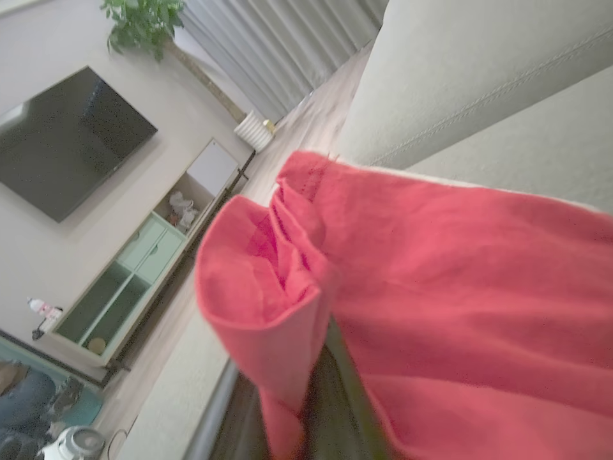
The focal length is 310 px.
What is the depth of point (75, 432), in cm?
136.0
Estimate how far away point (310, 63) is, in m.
3.478
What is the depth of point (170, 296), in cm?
235.2
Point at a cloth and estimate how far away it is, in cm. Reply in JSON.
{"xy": [13, 417], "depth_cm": 165.9}
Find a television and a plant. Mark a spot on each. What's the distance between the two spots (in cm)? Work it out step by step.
Television: pixel (53, 147), depth: about 215.3 cm
Plant: pixel (147, 20), depth: about 278.5 cm
Offset across the image: about 143.0 cm
Depth offset = 278.5 - 215.3 = 63.2 cm
Total distance = sqrt(offset across the image^2 + depth offset^2) = sqrt(143.0^2 + 63.2^2) = 156.3 cm
